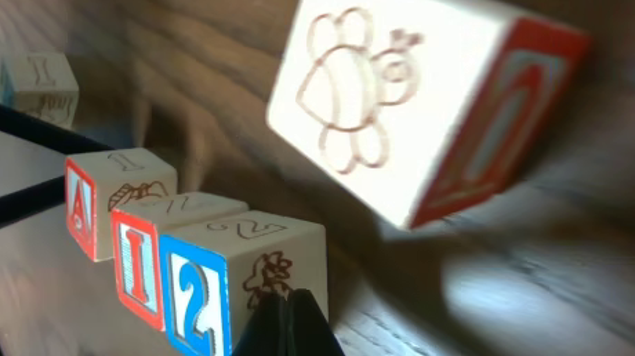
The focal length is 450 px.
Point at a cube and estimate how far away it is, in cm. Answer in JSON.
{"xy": [120, 177], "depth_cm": 14.5}
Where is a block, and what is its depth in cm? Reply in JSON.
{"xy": [427, 71], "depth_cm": 5.0}
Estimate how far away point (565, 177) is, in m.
0.068
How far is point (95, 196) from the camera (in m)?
0.140
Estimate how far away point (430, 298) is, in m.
0.088
